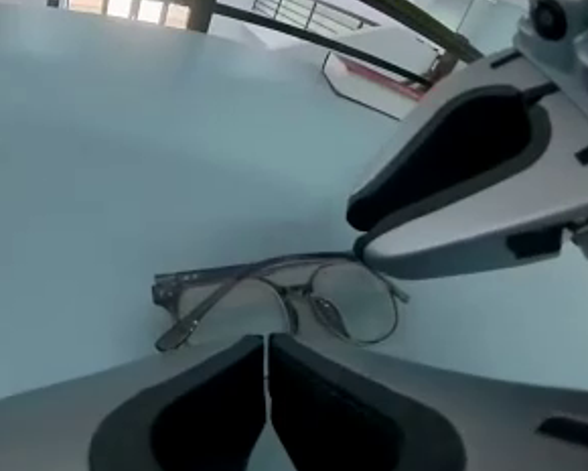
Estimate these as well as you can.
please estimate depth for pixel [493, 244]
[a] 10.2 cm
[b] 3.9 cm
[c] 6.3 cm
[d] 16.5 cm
a
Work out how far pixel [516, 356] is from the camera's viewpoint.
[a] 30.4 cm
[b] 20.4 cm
b
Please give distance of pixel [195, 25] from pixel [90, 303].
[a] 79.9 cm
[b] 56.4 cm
a
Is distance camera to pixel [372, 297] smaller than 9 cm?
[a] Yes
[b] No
b
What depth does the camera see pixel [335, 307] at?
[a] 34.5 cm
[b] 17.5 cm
b
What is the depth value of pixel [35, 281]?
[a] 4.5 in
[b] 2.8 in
a
